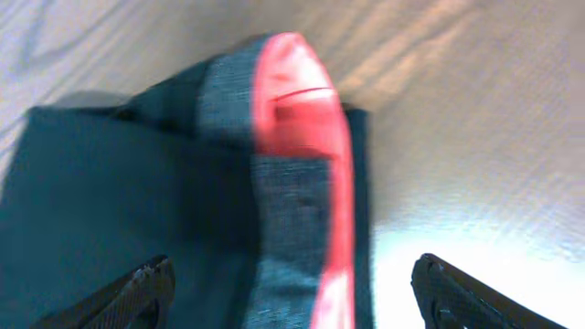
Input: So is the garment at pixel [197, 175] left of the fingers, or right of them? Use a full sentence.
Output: The garment at pixel [197, 175] lies to the gripper's left.
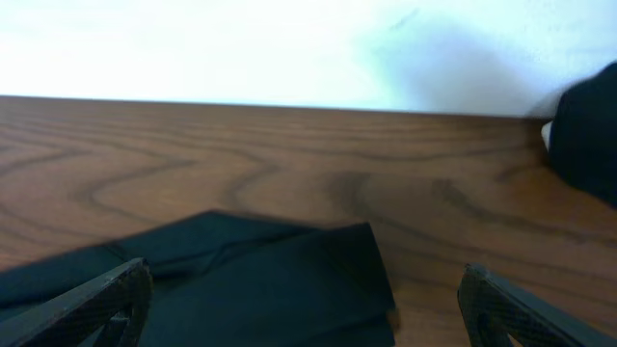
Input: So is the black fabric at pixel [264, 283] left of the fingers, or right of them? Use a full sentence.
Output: The black fabric at pixel [264, 283] lies to the gripper's left.
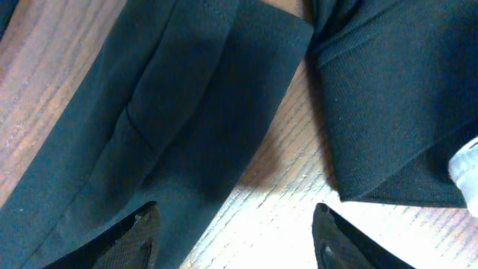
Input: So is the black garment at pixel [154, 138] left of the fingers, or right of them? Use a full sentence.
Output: The black garment at pixel [154, 138] lies to the gripper's left.
